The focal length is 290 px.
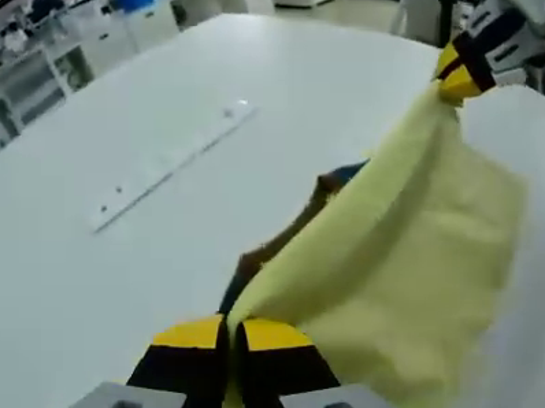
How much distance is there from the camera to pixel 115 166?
0.383 m

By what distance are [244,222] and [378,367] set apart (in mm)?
185

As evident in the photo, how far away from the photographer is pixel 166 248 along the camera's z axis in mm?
279

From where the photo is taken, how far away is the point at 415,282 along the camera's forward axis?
0.657 ft

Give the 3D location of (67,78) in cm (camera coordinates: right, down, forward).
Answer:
(-151.4, -95.3, 164.1)

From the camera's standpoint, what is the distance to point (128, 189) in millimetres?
345

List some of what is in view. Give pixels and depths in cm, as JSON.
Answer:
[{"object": "garment", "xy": [404, 270], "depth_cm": 20.4}, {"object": "white table", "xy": [28, 284], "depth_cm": 26.1}, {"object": "long white strip", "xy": [171, 159], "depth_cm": 37.2}]

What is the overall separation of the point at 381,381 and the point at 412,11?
217.5cm

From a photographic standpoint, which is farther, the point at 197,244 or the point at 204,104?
the point at 204,104

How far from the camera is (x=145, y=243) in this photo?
287 millimetres

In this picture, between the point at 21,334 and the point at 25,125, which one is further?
the point at 25,125

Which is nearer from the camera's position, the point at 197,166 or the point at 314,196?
the point at 314,196

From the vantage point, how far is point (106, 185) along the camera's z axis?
0.359 metres

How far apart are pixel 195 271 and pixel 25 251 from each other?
276 millimetres

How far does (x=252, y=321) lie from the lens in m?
0.109

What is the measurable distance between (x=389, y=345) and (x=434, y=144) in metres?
0.174

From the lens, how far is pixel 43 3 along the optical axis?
3.255 metres

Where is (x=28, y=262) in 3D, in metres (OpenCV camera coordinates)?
(-0.325, 0.084, 0.284)
